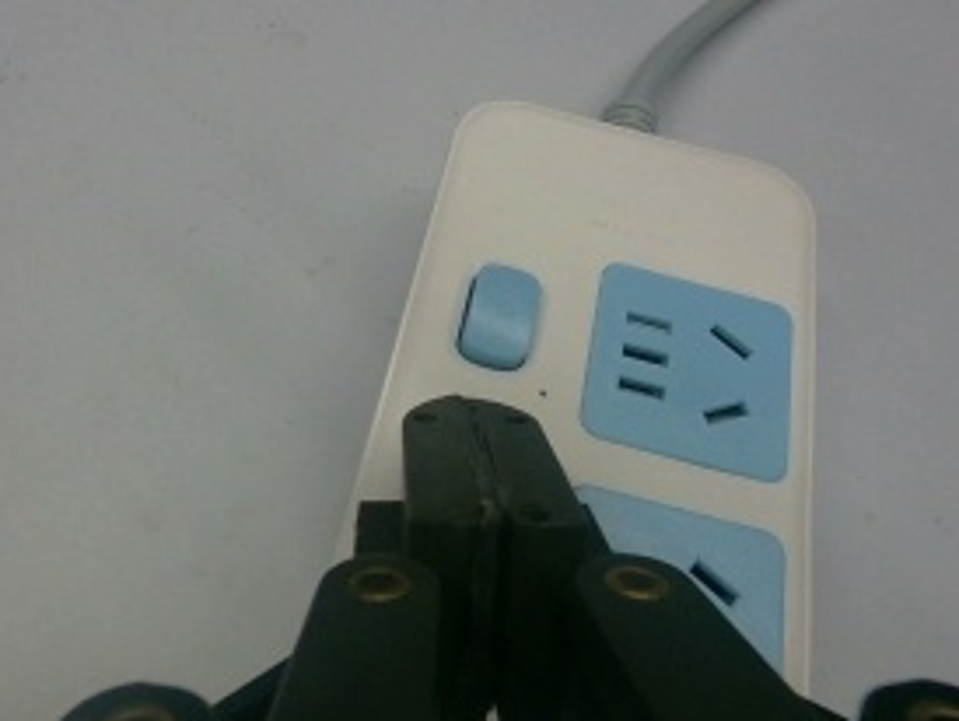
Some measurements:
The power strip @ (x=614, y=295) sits 12.9 cm from the camera.
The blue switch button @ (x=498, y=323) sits 12.3 cm from the camera.
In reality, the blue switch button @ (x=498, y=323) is 1.1 cm wide.
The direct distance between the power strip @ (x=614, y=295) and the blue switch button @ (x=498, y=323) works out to 2.2 cm.
